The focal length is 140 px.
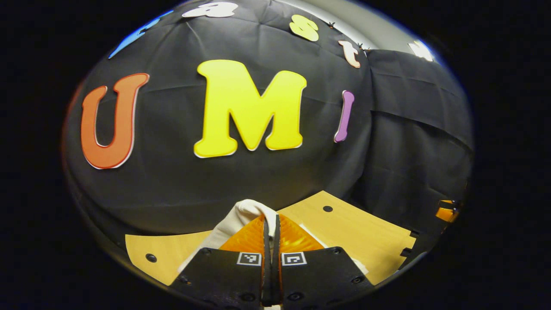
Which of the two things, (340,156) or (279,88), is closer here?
(279,88)

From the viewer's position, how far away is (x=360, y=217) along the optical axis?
0.514 metres

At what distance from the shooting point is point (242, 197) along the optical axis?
16.87 inches

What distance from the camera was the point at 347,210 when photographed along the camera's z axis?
570mm

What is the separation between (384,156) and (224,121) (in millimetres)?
915

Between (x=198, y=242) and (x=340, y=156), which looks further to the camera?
(x=340, y=156)

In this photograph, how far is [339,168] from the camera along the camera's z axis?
698 mm

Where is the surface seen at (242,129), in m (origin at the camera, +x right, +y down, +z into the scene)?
(-0.084, -0.084, 0.350)

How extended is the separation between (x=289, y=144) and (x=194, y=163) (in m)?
0.293

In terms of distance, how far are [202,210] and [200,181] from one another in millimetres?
124

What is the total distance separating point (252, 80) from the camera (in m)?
0.319

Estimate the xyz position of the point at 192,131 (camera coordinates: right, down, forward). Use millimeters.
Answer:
(-203, -73, 295)

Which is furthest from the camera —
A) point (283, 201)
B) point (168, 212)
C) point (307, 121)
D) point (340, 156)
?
point (340, 156)

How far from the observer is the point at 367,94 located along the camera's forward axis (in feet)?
2.082

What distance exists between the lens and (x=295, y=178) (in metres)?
0.526

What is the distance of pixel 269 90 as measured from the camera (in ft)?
1.143

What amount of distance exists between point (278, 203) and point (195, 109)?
48.9cm
